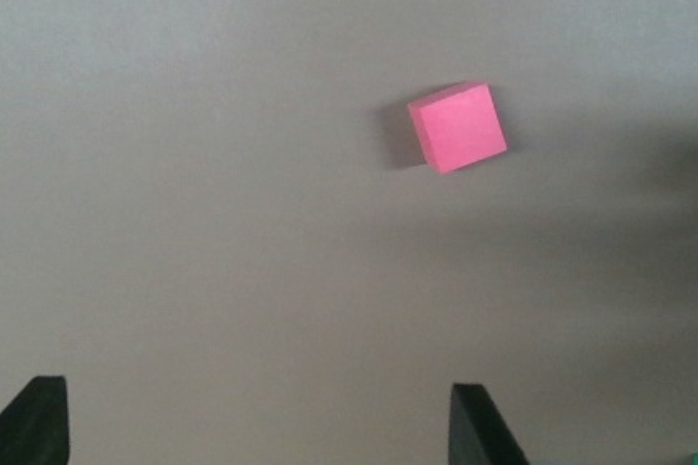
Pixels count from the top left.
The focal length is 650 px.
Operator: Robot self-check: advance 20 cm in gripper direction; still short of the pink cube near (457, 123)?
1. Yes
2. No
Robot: 1.
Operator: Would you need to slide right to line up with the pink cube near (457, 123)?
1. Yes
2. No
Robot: 1.
